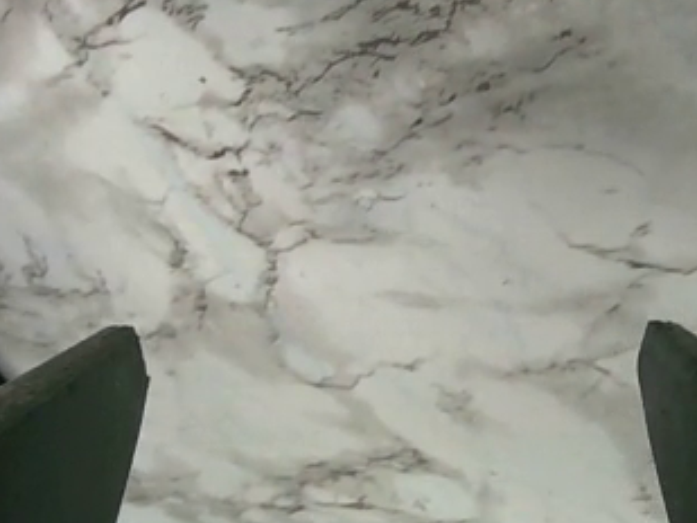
Can you tell how far the spot at (145, 433) is from the camera, in inches? Return JSON. -> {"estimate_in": 15.4}
Quick one: depth of the spot at (59, 111), in inches? Return JSON. -> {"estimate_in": 9.8}
Which one is deeper in the image, the spot at (691, 21) or the spot at (443, 267)? Return JSON. -> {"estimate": "spot at (443, 267)"}
Camera distance of the spot at (628, 321), in inches? Return JSON. -> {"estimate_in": 7.6}
